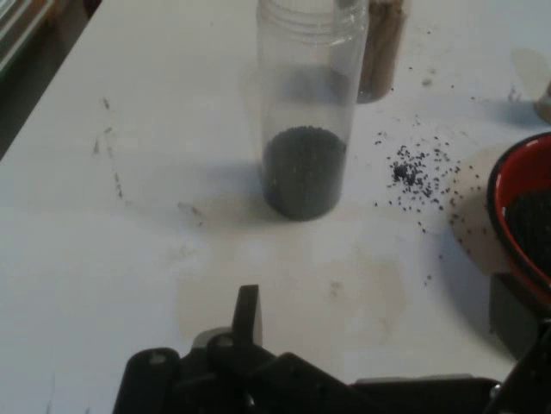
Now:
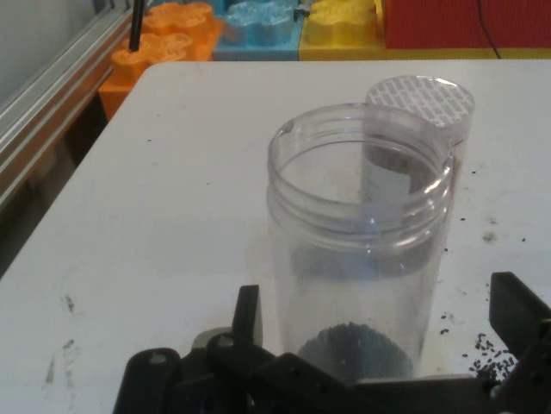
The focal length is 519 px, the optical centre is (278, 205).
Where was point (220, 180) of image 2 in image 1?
[222, 22]
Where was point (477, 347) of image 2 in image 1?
[398, 153]
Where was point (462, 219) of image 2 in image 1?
[410, 68]
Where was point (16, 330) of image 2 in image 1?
[68, 118]
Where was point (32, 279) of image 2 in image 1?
[75, 84]
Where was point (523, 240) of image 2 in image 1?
[452, 86]
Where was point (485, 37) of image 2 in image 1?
out of view
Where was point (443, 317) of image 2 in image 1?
[379, 134]
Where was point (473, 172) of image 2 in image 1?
[428, 33]
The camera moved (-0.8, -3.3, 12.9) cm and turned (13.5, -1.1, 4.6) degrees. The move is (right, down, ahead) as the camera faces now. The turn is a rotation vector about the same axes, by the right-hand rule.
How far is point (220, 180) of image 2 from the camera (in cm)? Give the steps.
Same point in image 1: (222, 22)
Lens distortion: small
Without the rotation = (222, 22) rotated by (-13.5, 1.1, -4.6) degrees = (226, 156)
Disparity in y = 156 - 180 = -24 px
Pixels from centre = 156 - 205 = -49 px
Depth = (focal length * move down - pixels from centre * move ahead) / disparity = (519 * (-3.3) - (-49) * 12.9) / (-24) = (-1712.7 - (-632.1)) / (-24) = -1080.6 / (-24) = 45.0 cm
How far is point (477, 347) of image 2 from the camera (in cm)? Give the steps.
Same point in image 1: (398, 153)
Lens distortion: small
Without the rotation = (398, 153) rotated by (-13.5, 1.1, -4.6) degrees = (409, 266)
Disparity in y = 266 - 347 = -81 px
Pixels from centre = 266 - 205 = 61 px
Depth = (focal length * move down - pixels from centre * move ahead) / disparity = (519 * (-3.3) - 61 * 12.9) / (-81) = (-1712.7 - 786.9) / (-81) = -2499.6 / (-81) = 30.9 cm
